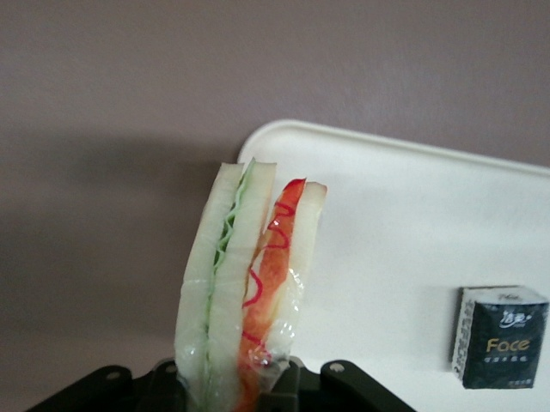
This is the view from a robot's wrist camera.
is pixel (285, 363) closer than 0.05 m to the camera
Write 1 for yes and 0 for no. 0
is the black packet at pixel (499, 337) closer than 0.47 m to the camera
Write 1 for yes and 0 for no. 1
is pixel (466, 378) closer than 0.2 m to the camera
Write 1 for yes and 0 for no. 0
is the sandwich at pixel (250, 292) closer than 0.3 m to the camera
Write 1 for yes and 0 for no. 1
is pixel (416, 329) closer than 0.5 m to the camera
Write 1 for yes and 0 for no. 1
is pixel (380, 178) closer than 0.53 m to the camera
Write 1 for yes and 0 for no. 1
